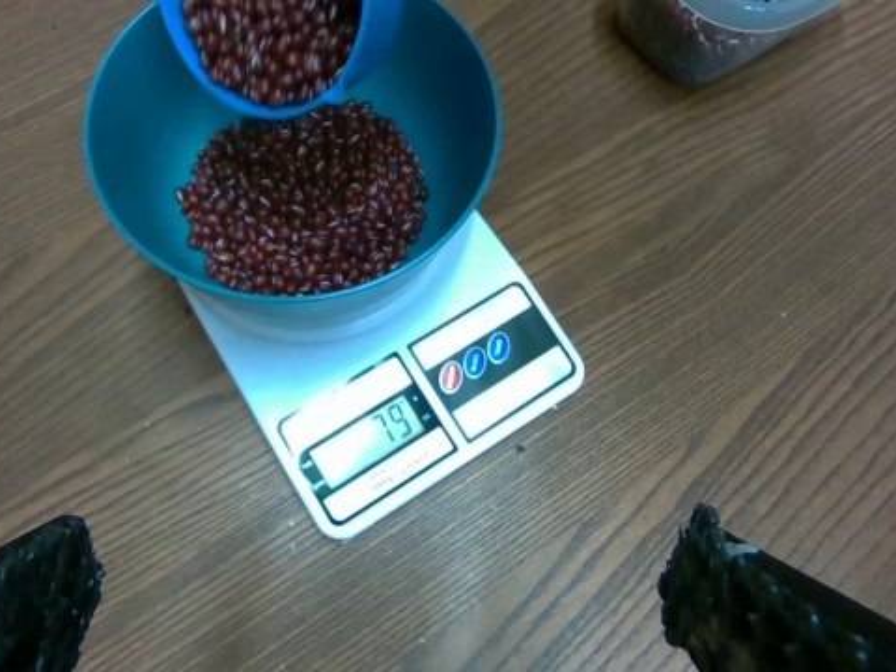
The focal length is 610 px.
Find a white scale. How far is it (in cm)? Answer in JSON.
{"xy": [389, 391], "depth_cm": 29.4}
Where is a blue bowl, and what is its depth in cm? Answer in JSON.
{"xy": [154, 114], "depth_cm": 27.7}
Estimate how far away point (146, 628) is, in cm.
27.3
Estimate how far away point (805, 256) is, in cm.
34.5
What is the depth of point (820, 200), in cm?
35.8
